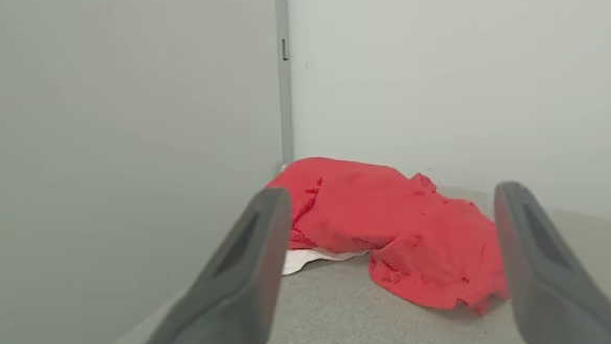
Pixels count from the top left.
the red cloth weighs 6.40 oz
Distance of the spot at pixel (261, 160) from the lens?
35.7 inches.
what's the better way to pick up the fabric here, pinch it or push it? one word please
pinch
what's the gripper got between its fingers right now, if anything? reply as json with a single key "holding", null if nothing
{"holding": null}
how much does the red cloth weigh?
6.40 oz
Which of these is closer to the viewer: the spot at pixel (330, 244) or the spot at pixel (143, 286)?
The spot at pixel (330, 244).
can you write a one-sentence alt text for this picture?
a crumpled red cloth lies on a grey surface in a pale corner, seen between two gripper fingers.
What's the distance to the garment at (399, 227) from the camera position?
16.6 inches.
